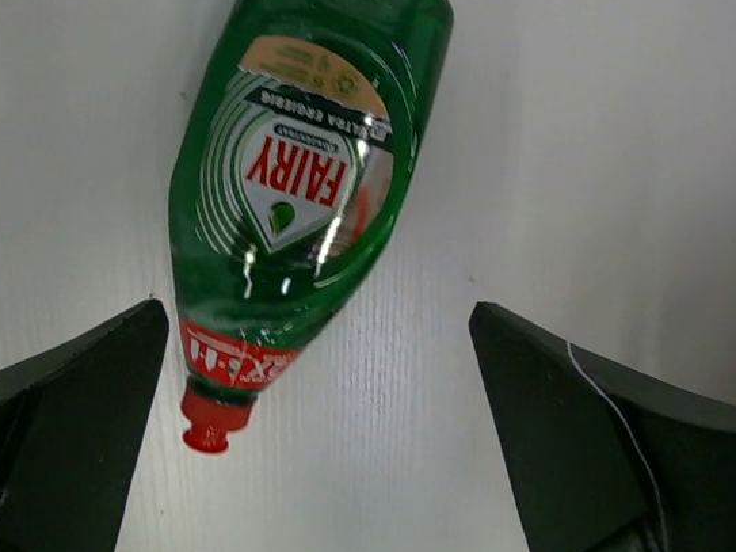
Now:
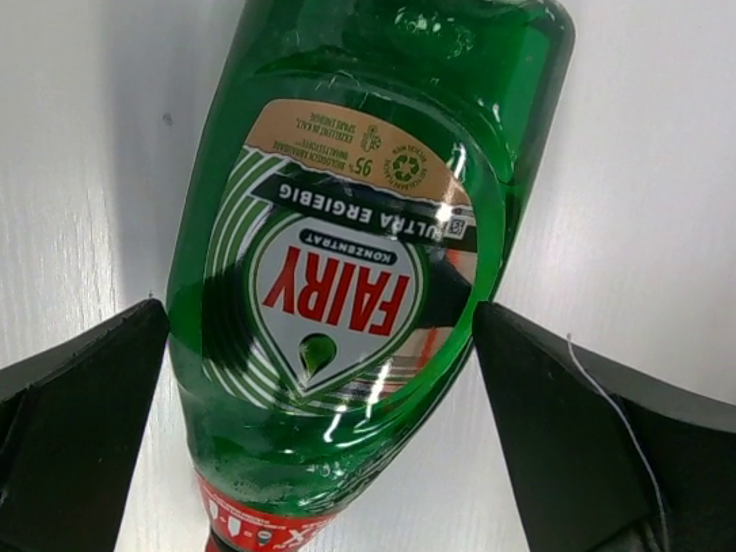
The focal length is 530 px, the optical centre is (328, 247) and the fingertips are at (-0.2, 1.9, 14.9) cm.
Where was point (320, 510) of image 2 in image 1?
[278, 344]
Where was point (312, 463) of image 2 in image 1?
[274, 304]
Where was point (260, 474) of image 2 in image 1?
[234, 310]
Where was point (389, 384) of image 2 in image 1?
[333, 249]
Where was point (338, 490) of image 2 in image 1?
[293, 329]
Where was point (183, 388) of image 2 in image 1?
[179, 253]
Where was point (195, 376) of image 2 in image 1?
[190, 238]
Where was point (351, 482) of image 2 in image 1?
[303, 324]
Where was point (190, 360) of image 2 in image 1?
[186, 226]
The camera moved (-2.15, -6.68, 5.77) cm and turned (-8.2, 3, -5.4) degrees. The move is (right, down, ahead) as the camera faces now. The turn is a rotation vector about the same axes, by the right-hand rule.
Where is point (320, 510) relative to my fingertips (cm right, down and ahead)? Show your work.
Same point in image 1: (278, 344)
Lens distortion: small
With the camera's turn undone = (278, 344) rotated by (8.2, -3, 5.4) degrees = (245, 261)
Shift in y = 261 − 510 = -249 px
Pixels from centre = 261 − 247 = 14 px
Depth = (focal length × move down − pixels from centre × move ahead) / shift = (530 × (-6.68) − 14 × 5.77) / (-249) = (-3540.4 − 80.78) / (-249) = -3621.18 / (-249) = 14.5 cm
Right of the camera = (x − centre x) × depth / focal length = (320 − 328) × 14.5 / 530 = -0.2 cm
Down from the camera = (y − centre y) × depth / focal length = (510 − 247) × 14.5 / 530 = 7.2 cm
From the fingertips = (right, down, depth) − fingertips = (-0.2, 7.2, 14.5) − (-0.2, 1.9, 14.9) = (0.0, 5.3, -0.4) cm
Would closing now pinch that exact spot? no
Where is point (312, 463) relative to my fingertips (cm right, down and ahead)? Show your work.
Same point in image 1: (274, 304)
Lens distortion: small
With the camera's turn undone = (274, 304) rotated by (8.2, -3, 5.4) degrees = (245, 221)
Shift in y = 221 − 463 = -242 px
Pixels from centre = 221 − 247 = -26 px
Depth = (focal length × move down − pixels from centre × move ahead) / shift = (530 × (-6.68) − (-26) × 5.77) / (-242) = (-3540.4 − (-150.02)) / (-242) = -3390.38 / (-242) = 14.0 cm
Right of the camera = (x − centre x) × depth / focal length = (312 − 328) × 14.0 / 530 = -0.4 cm
Down from the camera = (y − centre y) × depth / focal length = (463 − 247) × 14.0 / 530 = 5.7 cm
From the fingertips = (right, down, depth) − fingertips = (-0.4, 5.7, 14.0) − (-0.2, 1.9, 14.9) = (-0.2, 3.8, -0.9) cm
Would closing now pinch that exact spot? maybe
